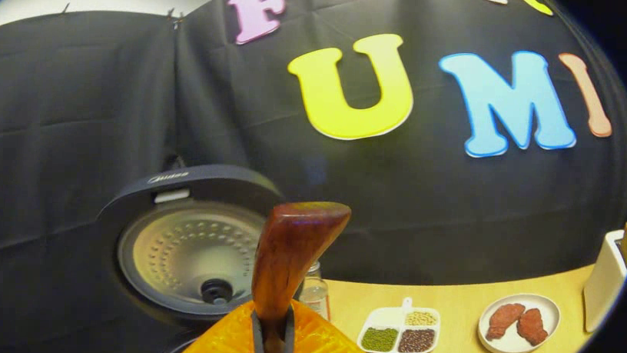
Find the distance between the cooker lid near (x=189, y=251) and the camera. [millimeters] 218mm
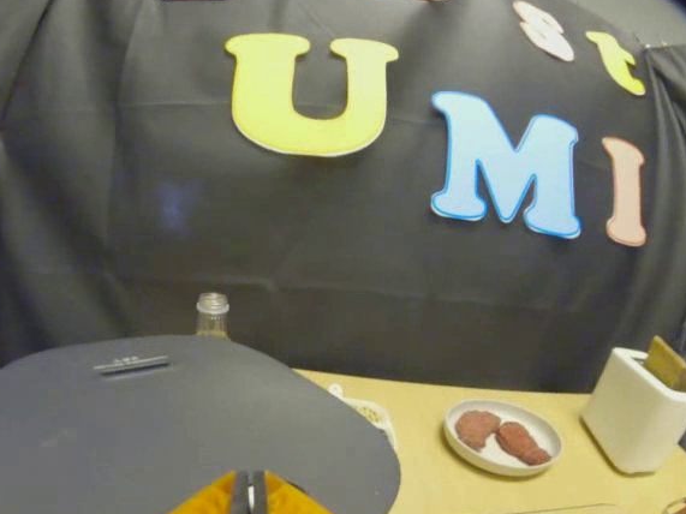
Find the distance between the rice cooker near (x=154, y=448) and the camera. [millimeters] 147mm
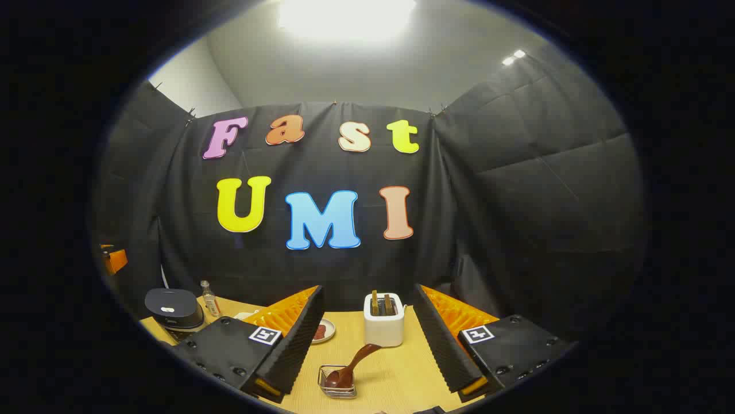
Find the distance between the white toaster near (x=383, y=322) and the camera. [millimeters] 427mm
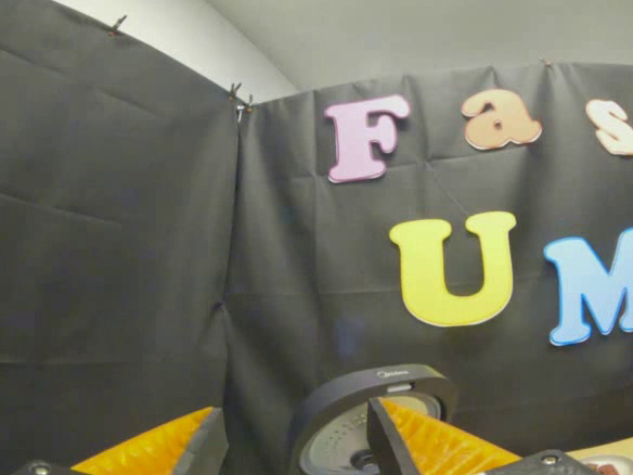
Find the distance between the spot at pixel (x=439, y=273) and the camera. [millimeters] 881mm
